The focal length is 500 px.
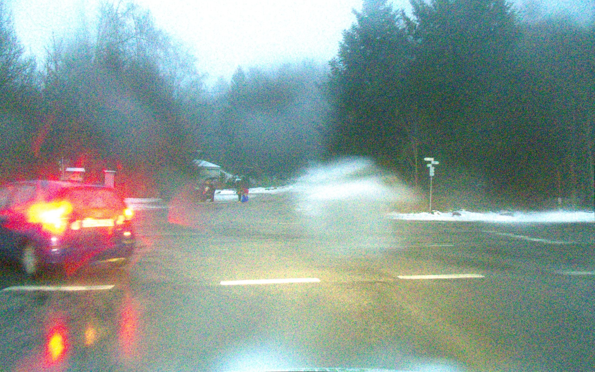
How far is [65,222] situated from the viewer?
289 inches

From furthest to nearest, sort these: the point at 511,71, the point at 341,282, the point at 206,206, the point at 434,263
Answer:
the point at 511,71
the point at 206,206
the point at 434,263
the point at 341,282

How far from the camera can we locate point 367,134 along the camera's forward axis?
39314 mm

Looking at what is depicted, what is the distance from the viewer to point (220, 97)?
148 ft

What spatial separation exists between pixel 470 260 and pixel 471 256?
443mm

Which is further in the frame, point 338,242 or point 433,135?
point 433,135

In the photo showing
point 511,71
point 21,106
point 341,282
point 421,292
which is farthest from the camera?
point 511,71

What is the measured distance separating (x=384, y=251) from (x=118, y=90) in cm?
3180

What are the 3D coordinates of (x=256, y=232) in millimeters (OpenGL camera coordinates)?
(-1361, -1420, -14924)

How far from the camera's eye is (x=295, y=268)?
879 centimetres

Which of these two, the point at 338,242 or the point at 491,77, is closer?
the point at 338,242

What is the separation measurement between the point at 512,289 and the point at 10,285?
7343 mm

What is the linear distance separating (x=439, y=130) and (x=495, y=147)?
573cm

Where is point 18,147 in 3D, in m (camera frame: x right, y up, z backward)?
(-16.08, 1.90, -28.30)

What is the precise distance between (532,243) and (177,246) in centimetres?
894

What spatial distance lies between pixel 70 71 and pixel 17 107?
1799 cm

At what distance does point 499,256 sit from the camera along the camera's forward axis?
35.0ft

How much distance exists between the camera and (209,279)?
7943 mm

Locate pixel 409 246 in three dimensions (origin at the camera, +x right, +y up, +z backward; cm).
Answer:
(257, -146, -1203)

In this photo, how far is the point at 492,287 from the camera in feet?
24.4

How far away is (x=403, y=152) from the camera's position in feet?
122

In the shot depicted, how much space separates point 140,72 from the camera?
39.3 meters

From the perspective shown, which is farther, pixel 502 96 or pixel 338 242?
pixel 502 96
